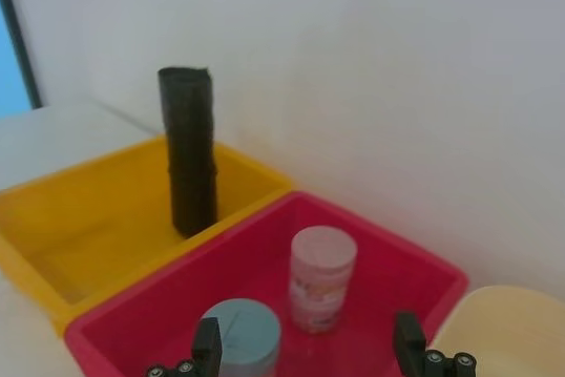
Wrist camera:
**Whats the length of the pink-lidded jar seen at (325, 250)**
It comes to about 3.4 inches.

**The pink-lidded jar seen at (325, 250) width?**
Approximately 1.7 inches.

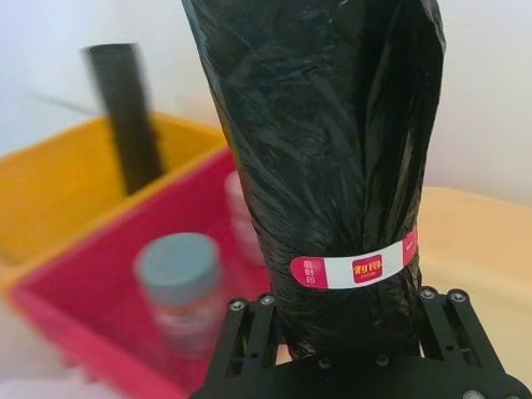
**The grey round lid width?**
Approximately 1.9 inches.

